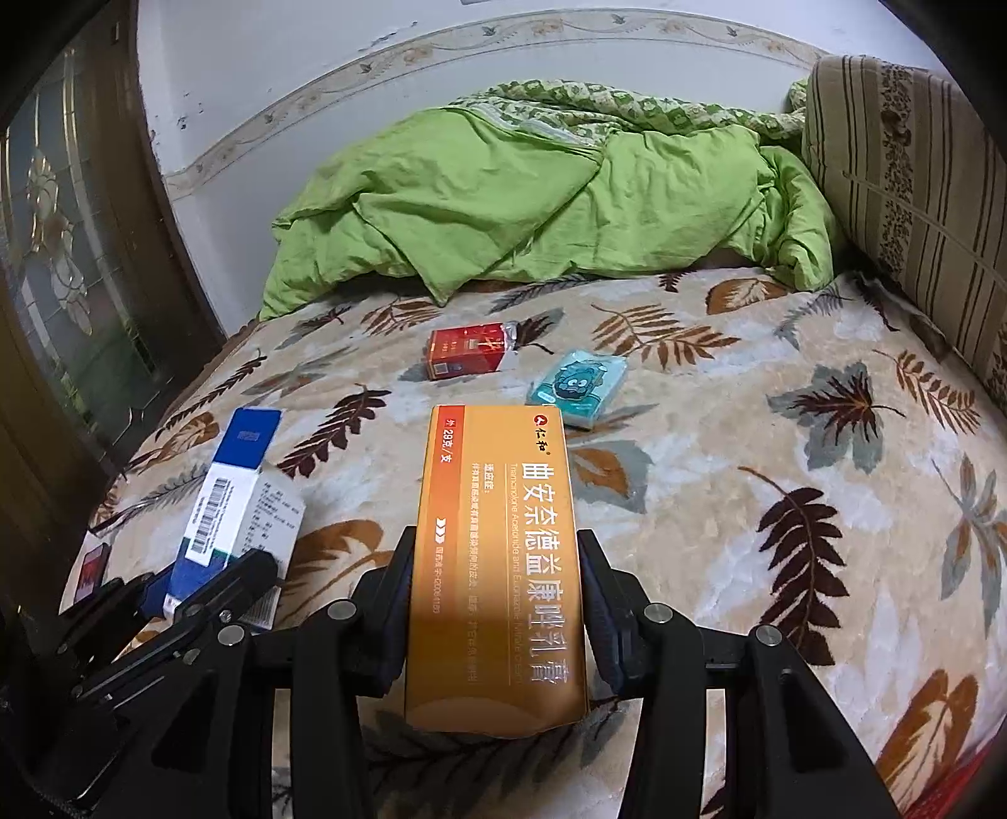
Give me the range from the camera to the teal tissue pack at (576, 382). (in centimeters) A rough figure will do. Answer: 29 centimeters
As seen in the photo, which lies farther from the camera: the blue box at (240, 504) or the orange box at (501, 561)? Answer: The blue box
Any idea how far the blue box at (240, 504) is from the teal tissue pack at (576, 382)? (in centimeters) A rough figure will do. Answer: 24 centimeters
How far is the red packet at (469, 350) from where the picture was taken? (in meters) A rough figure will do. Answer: 0.36 meters
